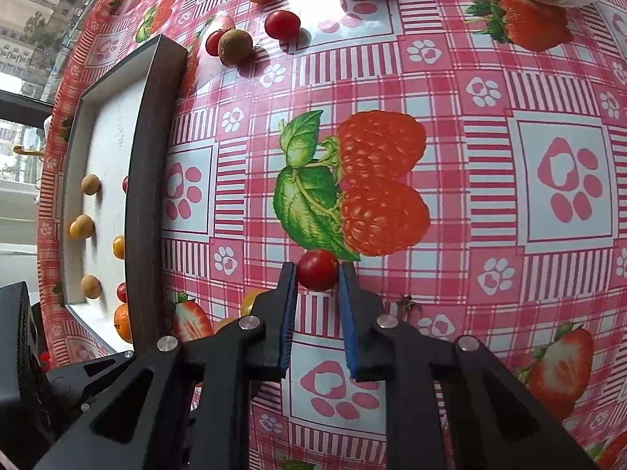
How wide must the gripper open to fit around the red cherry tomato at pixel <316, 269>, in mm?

18 mm.

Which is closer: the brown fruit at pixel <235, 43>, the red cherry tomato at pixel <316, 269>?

The red cherry tomato.

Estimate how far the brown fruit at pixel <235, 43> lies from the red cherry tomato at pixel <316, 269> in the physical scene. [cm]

15.3 cm.

